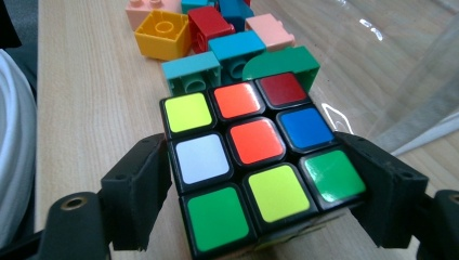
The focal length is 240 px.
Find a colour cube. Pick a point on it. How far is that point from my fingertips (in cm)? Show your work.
Where the fingertips would meet: at (247, 144), depth ≈ 11.2 cm
Colour cube: at (266, 177), depth ≈ 6.7 cm
Forward = object depth − fingertip depth = 6.7 − 11.2 = -4.5 cm
Right of the fingertips ≈ 0.2 cm
Down from the fingertips ≈ 0.7 cm
Straight-line distance = √(forward² + right² + down²) = √((-4.5)² + 0.2² + 0.7²) = 4.6 cm
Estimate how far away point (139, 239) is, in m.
0.07
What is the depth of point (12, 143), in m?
0.15
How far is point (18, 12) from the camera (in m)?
1.28
